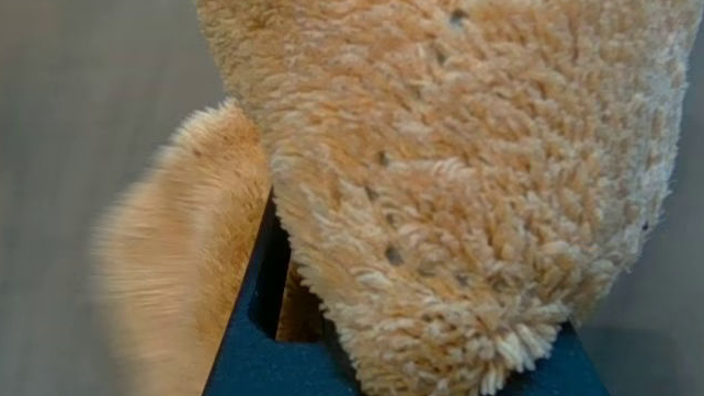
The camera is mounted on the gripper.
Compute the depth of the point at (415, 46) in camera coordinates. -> Approx. 7.3 cm.
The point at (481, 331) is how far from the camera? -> Approx. 7.7 cm.
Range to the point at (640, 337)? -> Approx. 16.1 cm.
